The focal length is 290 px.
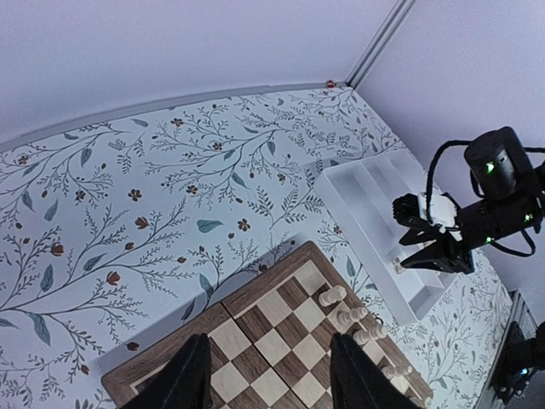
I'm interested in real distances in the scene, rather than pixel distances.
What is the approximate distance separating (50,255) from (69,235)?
0.03 meters

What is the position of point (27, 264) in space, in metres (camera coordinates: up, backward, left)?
(-0.070, -0.234, 0.263)

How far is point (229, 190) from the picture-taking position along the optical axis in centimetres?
38.8

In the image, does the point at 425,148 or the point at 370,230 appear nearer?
the point at 370,230

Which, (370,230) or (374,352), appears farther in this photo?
(370,230)

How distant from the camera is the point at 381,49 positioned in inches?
25.86

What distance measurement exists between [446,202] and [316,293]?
0.686 ft

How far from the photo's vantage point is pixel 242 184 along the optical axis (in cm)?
40.1

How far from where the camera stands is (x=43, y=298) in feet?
0.74

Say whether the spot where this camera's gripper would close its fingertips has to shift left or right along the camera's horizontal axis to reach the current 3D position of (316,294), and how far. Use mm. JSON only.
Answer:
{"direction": "right", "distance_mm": 53}

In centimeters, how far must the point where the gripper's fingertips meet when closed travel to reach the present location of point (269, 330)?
20.1

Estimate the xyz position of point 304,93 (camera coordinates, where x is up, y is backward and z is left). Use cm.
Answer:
(23.2, -59.8, -7.4)

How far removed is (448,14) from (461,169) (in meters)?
0.38

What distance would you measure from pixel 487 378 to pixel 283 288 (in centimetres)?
45.6

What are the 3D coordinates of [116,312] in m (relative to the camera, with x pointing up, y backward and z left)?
(-0.114, -0.252, 0.157)

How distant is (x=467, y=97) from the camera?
0.54m

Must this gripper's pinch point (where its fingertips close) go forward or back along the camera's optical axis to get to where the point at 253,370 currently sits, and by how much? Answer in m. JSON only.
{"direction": "forward", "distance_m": 0.155}

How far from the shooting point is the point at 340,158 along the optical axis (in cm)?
51.8

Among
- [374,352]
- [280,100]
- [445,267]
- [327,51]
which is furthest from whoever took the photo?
[327,51]

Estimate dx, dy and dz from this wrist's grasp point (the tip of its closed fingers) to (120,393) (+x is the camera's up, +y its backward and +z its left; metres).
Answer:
(-0.118, -0.100, 0.132)

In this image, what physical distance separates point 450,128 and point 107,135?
709 millimetres

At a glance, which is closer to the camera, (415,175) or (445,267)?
(445,267)

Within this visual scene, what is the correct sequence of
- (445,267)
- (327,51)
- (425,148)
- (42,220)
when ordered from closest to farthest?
1. (42,220)
2. (445,267)
3. (327,51)
4. (425,148)

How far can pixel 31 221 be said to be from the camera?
0.26m

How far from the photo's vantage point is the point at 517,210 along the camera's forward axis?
0.841ft

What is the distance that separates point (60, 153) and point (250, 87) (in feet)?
1.24

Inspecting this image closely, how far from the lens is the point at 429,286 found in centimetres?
41.5
